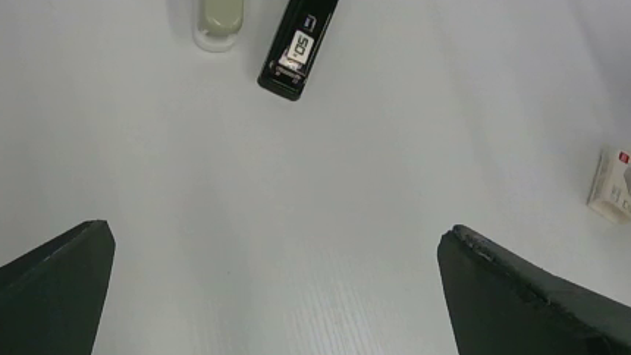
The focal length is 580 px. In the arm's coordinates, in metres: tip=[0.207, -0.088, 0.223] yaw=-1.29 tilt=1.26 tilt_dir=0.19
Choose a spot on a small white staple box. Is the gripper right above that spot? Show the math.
Small white staple box: at (615, 191)
Spot straight below the gripper: (180, 326)
Gap right in the picture ≈ 0.323 m
Gap up in the picture ≈ 0.110 m
Picture right, in the arm's axes = (cos(yaw), sin(yaw)) = (cos(-1.29), sin(-1.29)) = (0.277, -0.961)
Picture up, in the arm's axes = (-sin(yaw), cos(yaw)) = (0.961, 0.277)
Move = gap right * picture right + gap up * picture up = 0.323 * (0.277, -0.961) + 0.110 * (0.961, 0.277) = (0.195, -0.280) m
Target = tip + move = (0.207, -0.088) + (0.195, -0.280) = (0.402, -0.368) m
Length of the move = sqrt(0.195^2 + (-0.280)^2) = 0.341 m
Lined up (within 0.02 m)? 0.341 >= 0.02, so no
